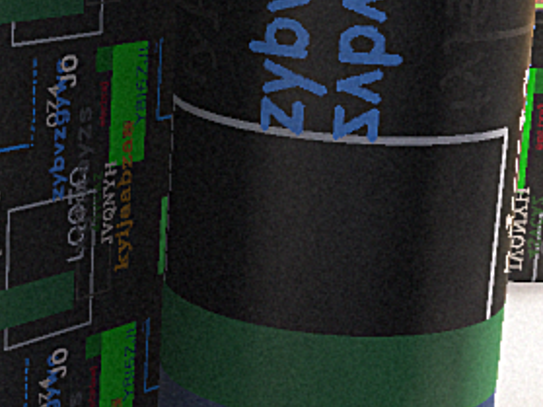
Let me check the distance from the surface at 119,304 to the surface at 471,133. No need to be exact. 7 centimetres.
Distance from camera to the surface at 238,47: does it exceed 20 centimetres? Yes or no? Yes.
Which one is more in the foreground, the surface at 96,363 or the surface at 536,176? The surface at 96,363.
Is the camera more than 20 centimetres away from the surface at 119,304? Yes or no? Yes.
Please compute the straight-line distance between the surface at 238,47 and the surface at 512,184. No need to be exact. 5 centimetres.
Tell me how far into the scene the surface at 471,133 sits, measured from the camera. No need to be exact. 32 centimetres.
